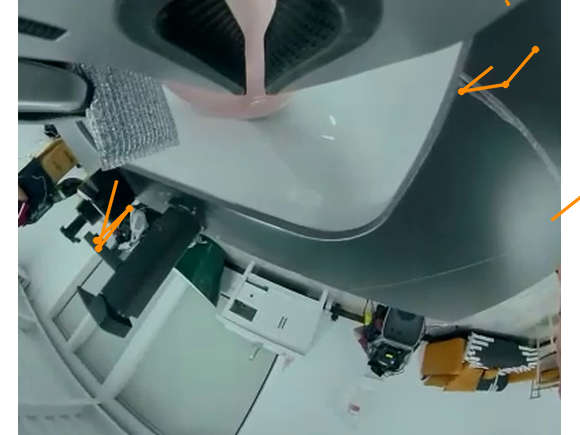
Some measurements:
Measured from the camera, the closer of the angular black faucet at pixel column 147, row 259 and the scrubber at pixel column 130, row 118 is the scrubber.
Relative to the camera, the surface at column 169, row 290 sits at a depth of 2524 millimetres.
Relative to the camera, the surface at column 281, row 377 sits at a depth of 2140 millimetres.
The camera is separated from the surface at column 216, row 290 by 2285 millimetres.
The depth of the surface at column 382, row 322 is 1708 millimetres.
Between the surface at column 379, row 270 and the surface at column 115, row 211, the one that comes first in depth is the surface at column 379, row 270.
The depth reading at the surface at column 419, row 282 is 194 millimetres.
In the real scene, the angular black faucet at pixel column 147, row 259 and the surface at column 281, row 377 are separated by 2668 millimetres, point to point.
